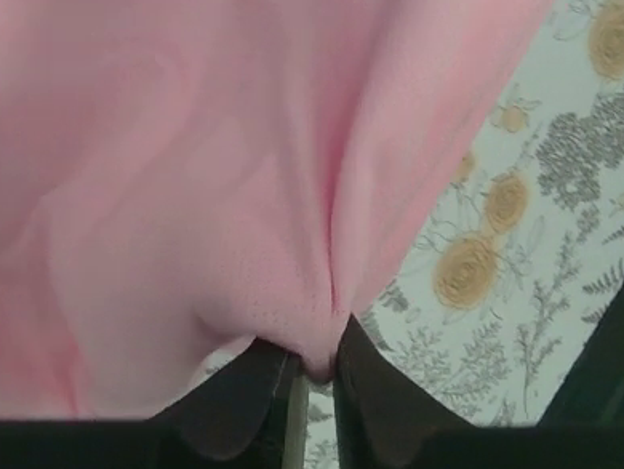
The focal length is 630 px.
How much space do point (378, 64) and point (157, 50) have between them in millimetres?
82

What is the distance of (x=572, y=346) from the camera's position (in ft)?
1.216

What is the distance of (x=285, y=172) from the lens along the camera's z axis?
0.175 meters

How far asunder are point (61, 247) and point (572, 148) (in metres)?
0.258

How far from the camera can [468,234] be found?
314 millimetres

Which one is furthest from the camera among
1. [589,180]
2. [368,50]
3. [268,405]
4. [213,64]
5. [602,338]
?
[602,338]

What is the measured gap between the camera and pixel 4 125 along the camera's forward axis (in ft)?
0.683

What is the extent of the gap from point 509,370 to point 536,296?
0.045 meters

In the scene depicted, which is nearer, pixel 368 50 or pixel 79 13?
pixel 368 50

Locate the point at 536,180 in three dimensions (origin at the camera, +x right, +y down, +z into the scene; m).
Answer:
(0.117, -0.028, 0.325)

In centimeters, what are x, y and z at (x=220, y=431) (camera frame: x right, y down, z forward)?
(-1.1, 2.3, 7.4)

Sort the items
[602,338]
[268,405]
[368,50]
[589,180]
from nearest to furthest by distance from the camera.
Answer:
[268,405]
[368,50]
[589,180]
[602,338]

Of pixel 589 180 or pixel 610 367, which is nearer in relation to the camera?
pixel 589 180

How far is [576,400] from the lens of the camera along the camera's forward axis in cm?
38.6

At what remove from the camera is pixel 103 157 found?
211mm

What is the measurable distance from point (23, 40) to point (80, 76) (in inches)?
0.81

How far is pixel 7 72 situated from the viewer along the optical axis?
0.206 meters

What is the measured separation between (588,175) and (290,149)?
0.230 meters

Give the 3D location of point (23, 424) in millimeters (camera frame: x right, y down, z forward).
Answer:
(-16, 10, 34)

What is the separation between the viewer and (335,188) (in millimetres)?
171

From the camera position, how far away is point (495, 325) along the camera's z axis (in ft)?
1.109

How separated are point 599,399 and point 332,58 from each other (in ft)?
1.056

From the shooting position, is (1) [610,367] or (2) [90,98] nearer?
(2) [90,98]
